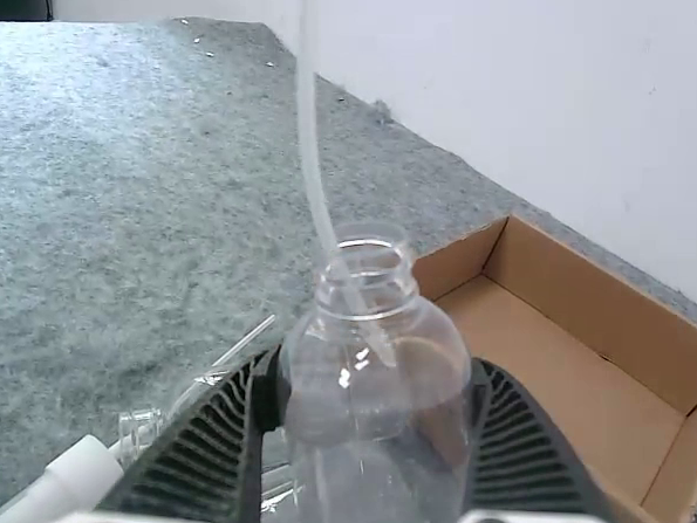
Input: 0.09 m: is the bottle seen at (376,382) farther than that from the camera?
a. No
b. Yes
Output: b
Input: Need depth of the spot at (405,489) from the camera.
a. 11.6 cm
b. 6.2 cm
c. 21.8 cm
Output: a
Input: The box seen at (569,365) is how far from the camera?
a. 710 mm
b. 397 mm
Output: b
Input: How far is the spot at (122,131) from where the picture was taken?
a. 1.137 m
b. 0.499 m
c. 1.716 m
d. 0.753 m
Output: b
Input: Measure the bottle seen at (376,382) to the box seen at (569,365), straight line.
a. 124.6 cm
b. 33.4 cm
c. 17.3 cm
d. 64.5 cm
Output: b
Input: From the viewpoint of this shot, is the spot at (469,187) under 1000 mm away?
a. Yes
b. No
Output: a
